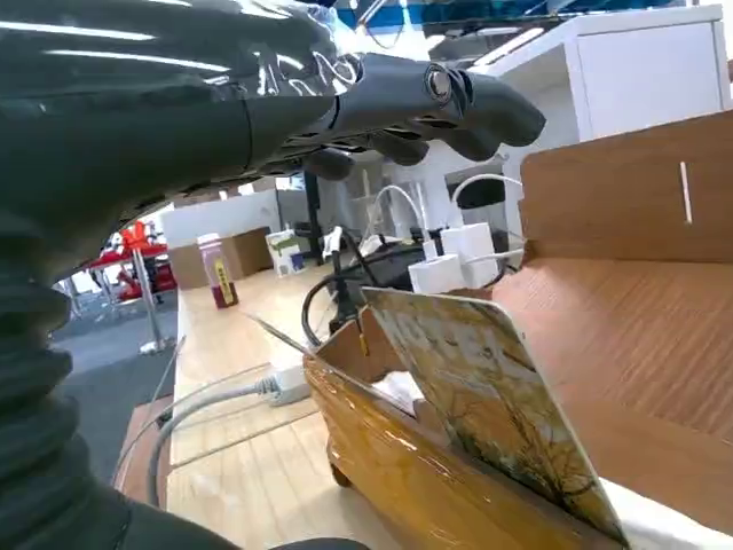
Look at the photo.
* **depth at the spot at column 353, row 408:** 196 millimeters
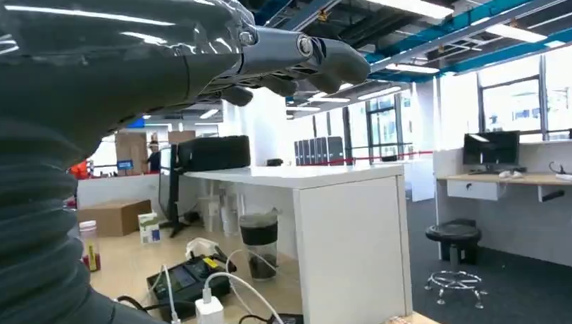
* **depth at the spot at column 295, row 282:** 668 millimeters
